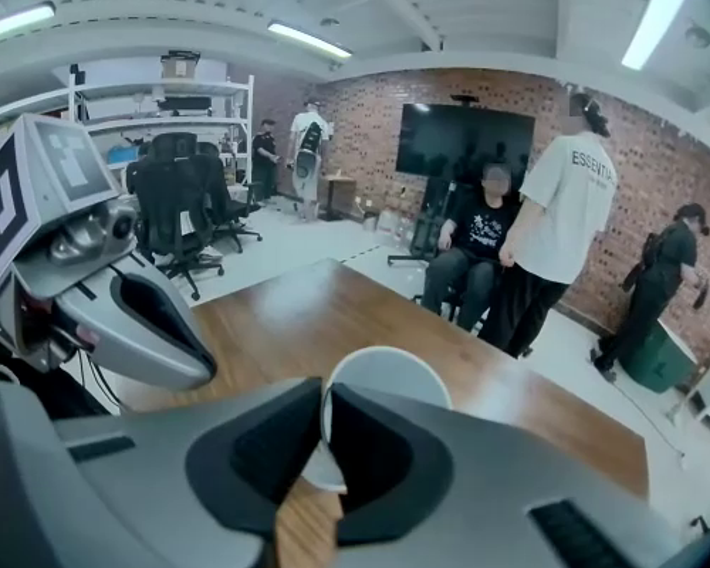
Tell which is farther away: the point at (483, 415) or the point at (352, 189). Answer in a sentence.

Comparing the point at (352, 189) and the point at (483, 415), the more distant object is the point at (352, 189).

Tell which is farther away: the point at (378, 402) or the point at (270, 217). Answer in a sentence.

Comparing the point at (270, 217) and the point at (378, 402), the more distant object is the point at (270, 217).

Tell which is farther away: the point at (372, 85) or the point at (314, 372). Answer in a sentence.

Comparing the point at (314, 372) and the point at (372, 85), the more distant object is the point at (372, 85).

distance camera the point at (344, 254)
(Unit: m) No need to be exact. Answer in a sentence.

The z-distance from the camera to the point at (344, 254) is 2.5 m.

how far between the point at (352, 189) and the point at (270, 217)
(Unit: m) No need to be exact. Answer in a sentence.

The actual distance between the point at (352, 189) and the point at (270, 217) is close to 1.5 m.

